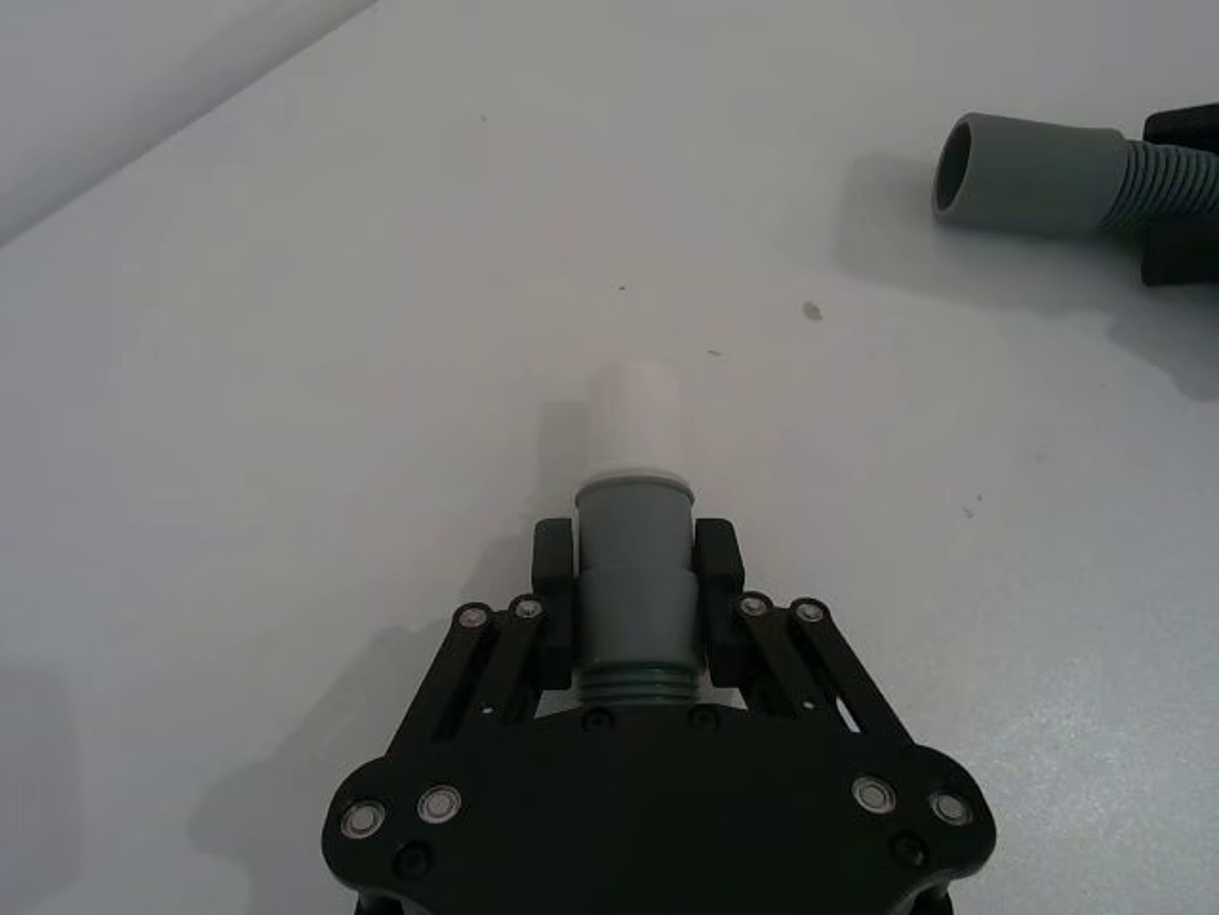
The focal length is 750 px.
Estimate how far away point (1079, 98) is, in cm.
29.5
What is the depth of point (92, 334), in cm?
17.0
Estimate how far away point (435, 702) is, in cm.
12.3
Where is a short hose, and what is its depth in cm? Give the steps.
Pixel: (629, 513)
Edge pixels: (578, 535), (692, 532)
Apparent size = √((692 − 578)² + (535 − 532)²) = 114 px
Physical size ≈ 2.3 cm
Depth = focal length × physical size ÷ apparent size = 750 × 2.3 ÷ 114 = 15.1 cm
